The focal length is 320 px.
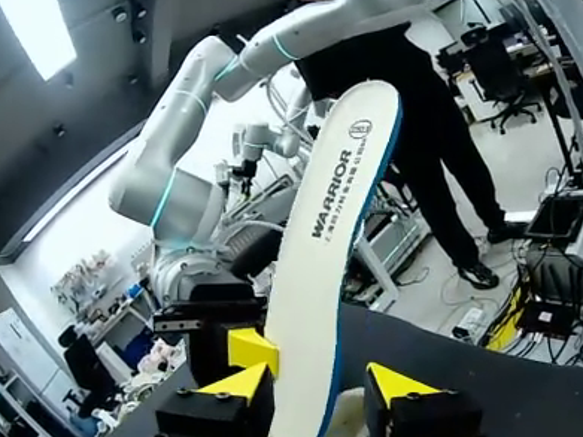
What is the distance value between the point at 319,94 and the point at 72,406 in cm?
381.3

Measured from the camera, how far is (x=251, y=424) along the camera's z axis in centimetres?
7.5

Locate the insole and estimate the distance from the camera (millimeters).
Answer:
[333, 246], 153 millimeters

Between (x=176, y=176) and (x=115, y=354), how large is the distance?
386.4 centimetres

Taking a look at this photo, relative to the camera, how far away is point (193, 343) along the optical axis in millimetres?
262

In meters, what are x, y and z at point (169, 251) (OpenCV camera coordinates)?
(-0.175, 0.043, 0.425)

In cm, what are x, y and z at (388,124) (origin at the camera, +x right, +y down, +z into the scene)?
(4.7, -4.7, 14.6)

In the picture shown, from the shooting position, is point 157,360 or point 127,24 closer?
point 157,360

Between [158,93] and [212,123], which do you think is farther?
[212,123]

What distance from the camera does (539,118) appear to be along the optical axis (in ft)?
7.68

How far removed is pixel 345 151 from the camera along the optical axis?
0.17 m

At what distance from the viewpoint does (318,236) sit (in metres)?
0.17

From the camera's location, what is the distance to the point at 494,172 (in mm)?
2134

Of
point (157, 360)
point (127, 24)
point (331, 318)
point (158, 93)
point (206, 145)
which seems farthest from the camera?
point (206, 145)

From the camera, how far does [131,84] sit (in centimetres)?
395.3

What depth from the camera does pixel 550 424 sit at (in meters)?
0.12

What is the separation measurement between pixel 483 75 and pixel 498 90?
0.22 m

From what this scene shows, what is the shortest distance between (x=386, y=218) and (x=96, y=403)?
10.328 feet
